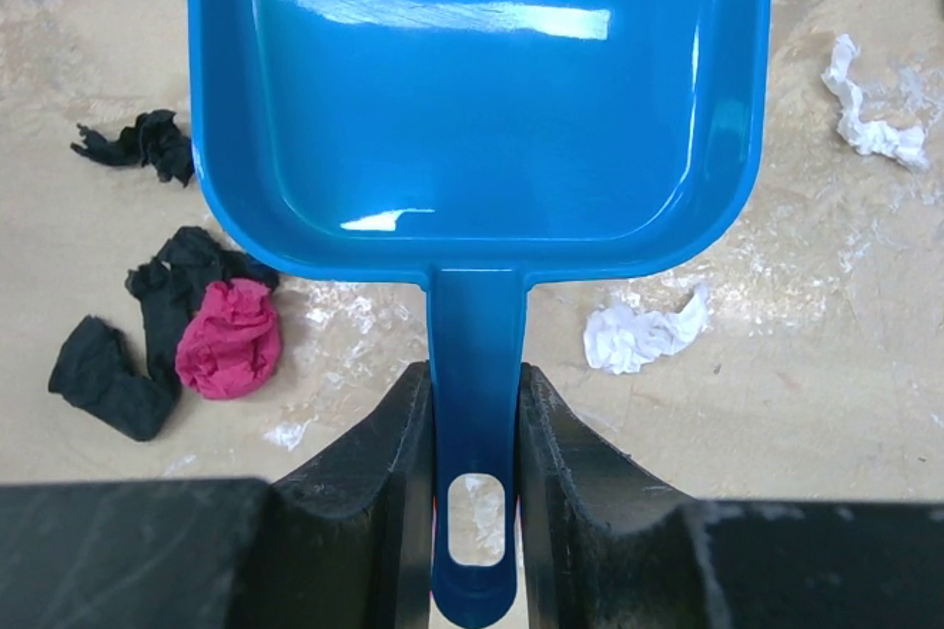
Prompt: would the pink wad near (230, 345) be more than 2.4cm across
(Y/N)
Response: Y

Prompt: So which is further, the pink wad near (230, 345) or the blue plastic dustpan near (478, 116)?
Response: The pink wad is the farther one.

